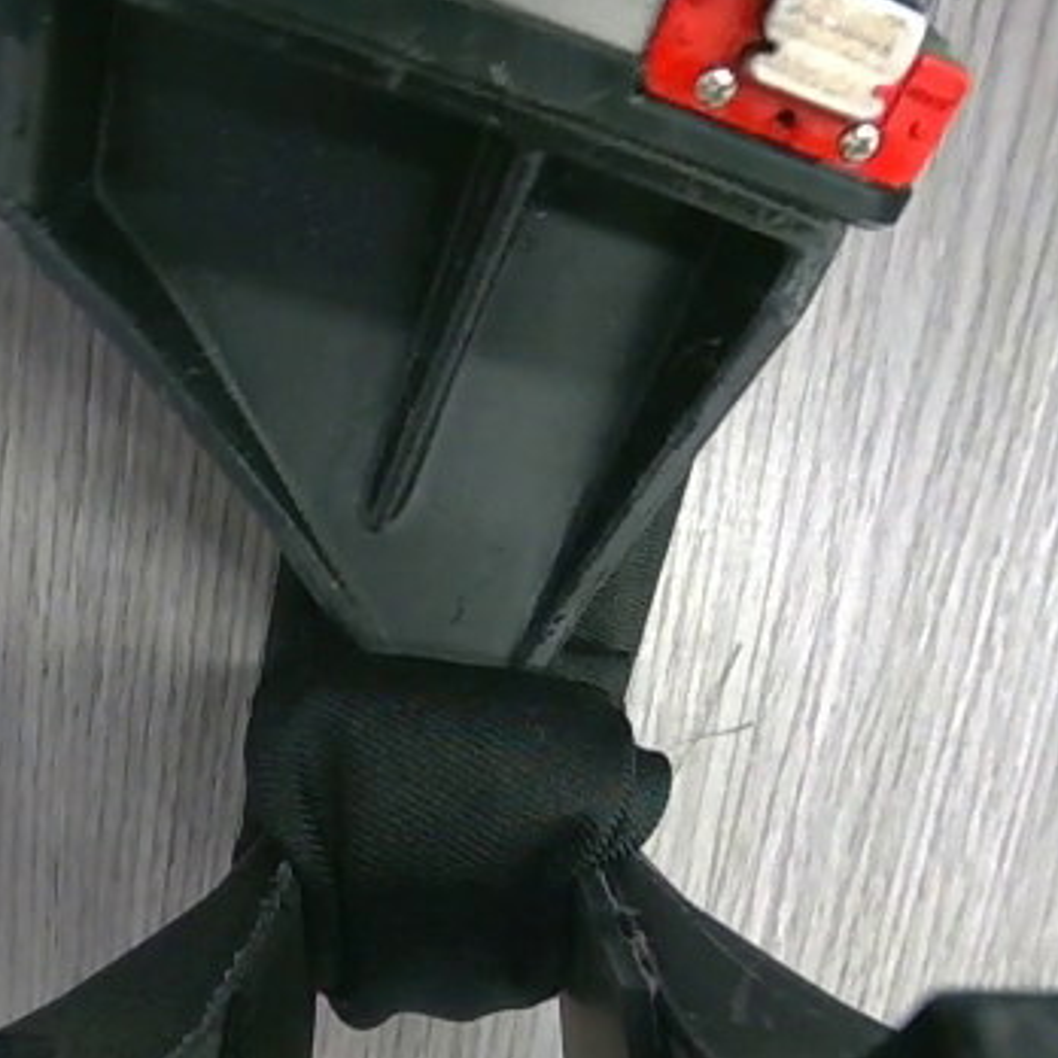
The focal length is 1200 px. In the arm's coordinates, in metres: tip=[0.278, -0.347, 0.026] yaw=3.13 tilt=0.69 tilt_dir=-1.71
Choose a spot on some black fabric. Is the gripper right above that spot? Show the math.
Black fabric: at (436, 804)
Where the gripper would land: (450, 821)
Offset right in the image: about -0.004 m
Offset up in the image: about 0.010 m
Image right, in the arm's axes = (cos(yaw), sin(yaw)) = (cos(3.13), sin(3.13)) = (-1.000, 0.012)
Image up, in the arm's axes = (-sin(yaw), cos(yaw)) = (-0.012, -1.000)
Move = offset right * image right + offset up * image up = -0.004 * (-1.000, 0.012) + 0.010 * (-0.012, -1.000) = (0.004, -0.010) m
Goal = tip + move = (0.278, -0.347) + (0.004, -0.010) = (0.282, -0.357) m
Length of the move = sqrt(0.004^2 + (-0.010)^2) = 0.011 m
Lined up (within 0.02 m)? 0.011 < 0.02, so yes
